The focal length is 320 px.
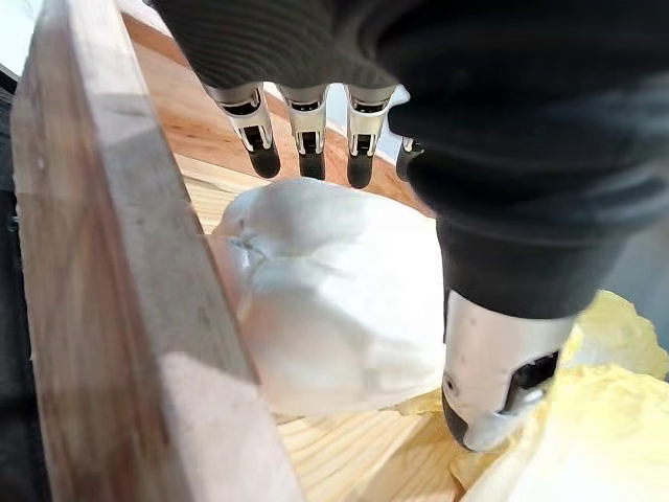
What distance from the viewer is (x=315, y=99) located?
13.2 cm

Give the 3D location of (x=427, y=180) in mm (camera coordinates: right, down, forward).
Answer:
(17, -17, 65)

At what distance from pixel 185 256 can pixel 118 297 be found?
17 mm

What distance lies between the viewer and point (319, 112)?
144mm

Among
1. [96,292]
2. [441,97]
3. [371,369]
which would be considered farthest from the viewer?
[371,369]

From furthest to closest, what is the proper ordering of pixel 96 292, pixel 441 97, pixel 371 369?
pixel 371 369 > pixel 96 292 > pixel 441 97

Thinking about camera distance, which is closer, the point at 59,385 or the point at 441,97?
the point at 441,97

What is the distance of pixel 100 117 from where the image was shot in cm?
8.5

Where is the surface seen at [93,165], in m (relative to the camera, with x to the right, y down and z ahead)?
(-0.064, -0.024, 0.081)

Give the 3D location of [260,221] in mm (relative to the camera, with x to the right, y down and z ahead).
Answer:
(-32, -15, 121)

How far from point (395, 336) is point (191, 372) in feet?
0.215

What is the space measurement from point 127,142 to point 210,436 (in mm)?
78

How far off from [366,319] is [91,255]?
0.081m

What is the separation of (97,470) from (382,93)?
153mm

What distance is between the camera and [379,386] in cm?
11.5

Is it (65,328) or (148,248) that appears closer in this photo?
(148,248)

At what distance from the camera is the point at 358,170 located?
181 mm

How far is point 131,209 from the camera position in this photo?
76 mm

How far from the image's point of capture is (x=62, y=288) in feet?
0.334

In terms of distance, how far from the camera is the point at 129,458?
2.83 inches

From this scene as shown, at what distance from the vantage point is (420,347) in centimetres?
11.1

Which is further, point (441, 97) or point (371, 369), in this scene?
point (371, 369)

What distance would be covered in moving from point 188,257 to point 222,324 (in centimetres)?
1.9
